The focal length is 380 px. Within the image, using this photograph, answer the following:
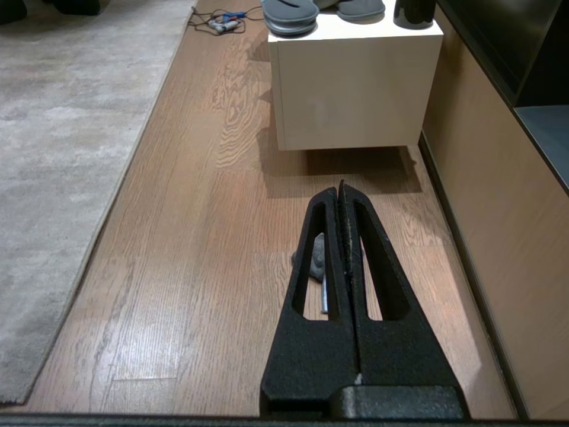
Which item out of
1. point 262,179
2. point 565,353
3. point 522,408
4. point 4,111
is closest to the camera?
point 565,353

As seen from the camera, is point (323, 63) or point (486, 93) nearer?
point (486, 93)

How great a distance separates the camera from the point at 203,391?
74.2 cm

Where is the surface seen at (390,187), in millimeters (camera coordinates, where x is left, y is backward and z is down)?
(-303, -1093, -78)

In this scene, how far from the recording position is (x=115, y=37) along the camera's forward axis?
5.997 ft

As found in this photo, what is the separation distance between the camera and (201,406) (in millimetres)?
724

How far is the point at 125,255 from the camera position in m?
0.974

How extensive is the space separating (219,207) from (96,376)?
0.495 m

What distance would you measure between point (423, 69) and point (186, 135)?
78.7 cm

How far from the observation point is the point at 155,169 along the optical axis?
46.78 inches

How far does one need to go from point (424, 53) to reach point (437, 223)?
0.430m

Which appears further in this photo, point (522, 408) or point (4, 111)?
point (4, 111)

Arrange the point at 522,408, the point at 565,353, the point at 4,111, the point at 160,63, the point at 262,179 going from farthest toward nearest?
the point at 160,63
the point at 4,111
the point at 262,179
the point at 522,408
the point at 565,353

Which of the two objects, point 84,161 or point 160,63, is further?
point 160,63

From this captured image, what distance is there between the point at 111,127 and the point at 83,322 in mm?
742

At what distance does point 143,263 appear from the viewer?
95.6cm

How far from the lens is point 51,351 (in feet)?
2.678

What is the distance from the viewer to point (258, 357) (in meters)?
0.783

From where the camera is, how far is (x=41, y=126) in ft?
4.456

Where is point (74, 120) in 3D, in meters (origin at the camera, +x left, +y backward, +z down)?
(0.746, -1.378, -0.332)

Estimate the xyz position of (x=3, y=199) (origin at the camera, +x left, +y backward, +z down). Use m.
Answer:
(0.809, -1.124, -0.040)

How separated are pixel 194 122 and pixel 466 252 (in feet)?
3.196

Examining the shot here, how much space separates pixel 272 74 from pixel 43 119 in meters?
0.977
